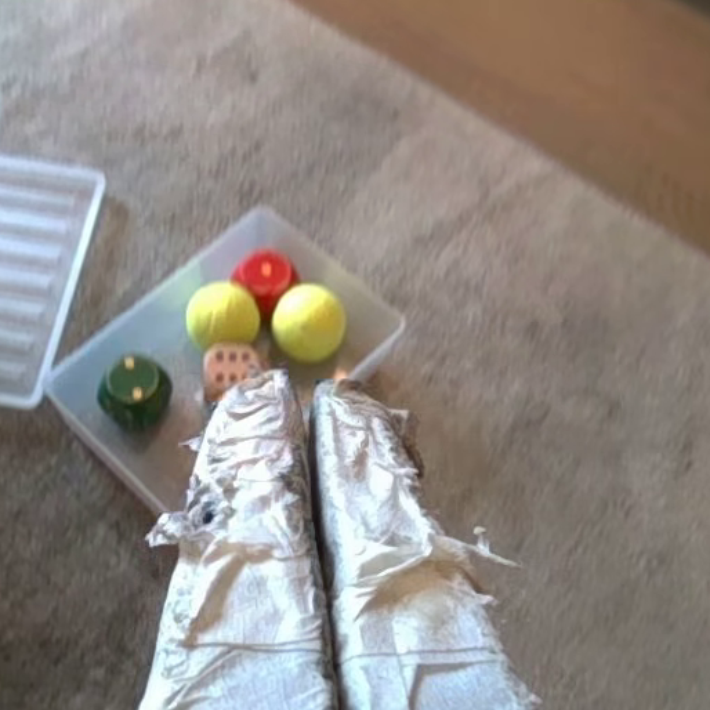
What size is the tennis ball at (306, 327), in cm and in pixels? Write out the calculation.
Actual size ≈ 6.7 cm
Opposite edges: (291, 358), (326, 289)
Apparent size = √((326 - 291)² + (358 - 289)²) = 77 px
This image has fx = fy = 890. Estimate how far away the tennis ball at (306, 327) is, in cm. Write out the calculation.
Depth = focal length × actual size / apparent size = 890 × 6.7 / 77 = 77.4 cm
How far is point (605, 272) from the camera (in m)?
0.86
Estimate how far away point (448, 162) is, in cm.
91.6
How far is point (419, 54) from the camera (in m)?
0.98
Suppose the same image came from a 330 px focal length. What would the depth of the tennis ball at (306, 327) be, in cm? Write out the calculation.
Depth = focal length × actual size / apparent size = 330 × 6.7 / 77 = 28.7 cm
